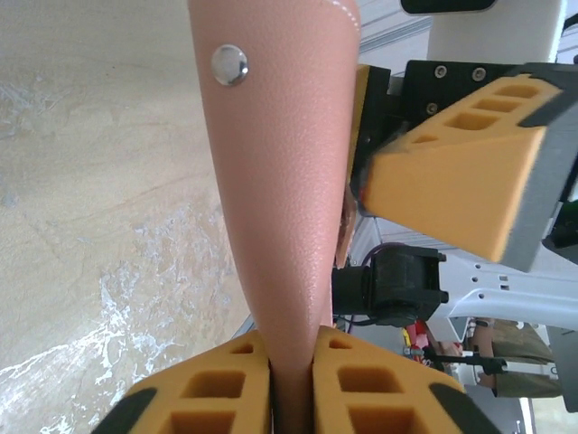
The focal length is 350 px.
**Question:** Given the round metal snap stud at (229, 65) and point (30, 349), return the one farther from the camera.
**Answer:** point (30, 349)

**Question:** Camera distance of point (371, 183)? Round it. Write numbers in words.
**Answer:** nine centimetres

**Question:** Please tell me the depth of point (229, 60) as seen from the camera. Round it. Write numbers in words.
**Answer:** six centimetres

**Question:** depth from camera for point (473, 173)
Round it. Write numbers in words.
**Answer:** eight centimetres

**Question:** Camera-to-point (539, 54) range? Round it. Write numbers in words.
**Answer:** thirteen centimetres

**Question:** Depth to point (191, 95), please. Round it. Write numbers in words.
**Answer:** thirty-one centimetres

**Question:** How far does the camera sit from point (197, 221)? Round it. Write numbers in words.
**Answer:** thirty centimetres

**Question:** If you stretched a string from point (371, 183) straight to the round metal snap stud at (229, 65), how long would it be? Round it. Write numbers in words.
**Answer:** four centimetres

